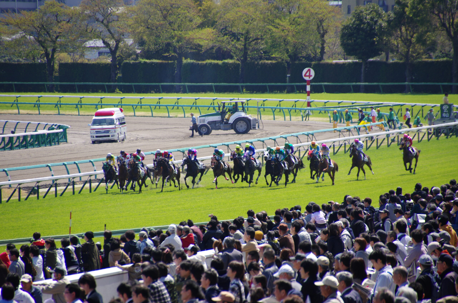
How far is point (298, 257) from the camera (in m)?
83.935
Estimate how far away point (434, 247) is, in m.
80.430
